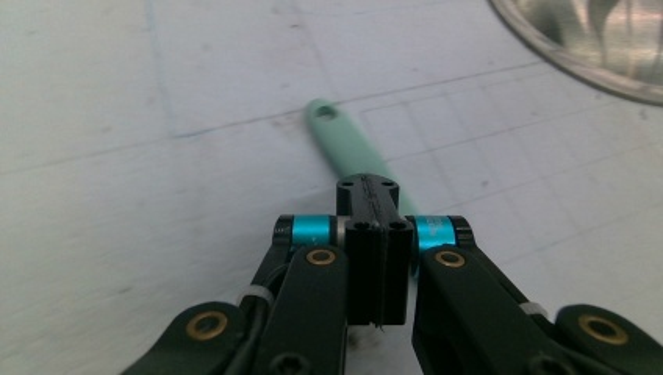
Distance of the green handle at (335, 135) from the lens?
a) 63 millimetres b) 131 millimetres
b
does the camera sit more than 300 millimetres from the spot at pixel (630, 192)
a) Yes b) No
b
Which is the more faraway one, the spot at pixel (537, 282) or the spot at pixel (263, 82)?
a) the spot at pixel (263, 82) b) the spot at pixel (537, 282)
a
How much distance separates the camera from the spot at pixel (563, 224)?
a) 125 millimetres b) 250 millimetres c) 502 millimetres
a
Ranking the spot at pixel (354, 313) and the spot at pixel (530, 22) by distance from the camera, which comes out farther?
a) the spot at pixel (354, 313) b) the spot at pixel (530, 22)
b
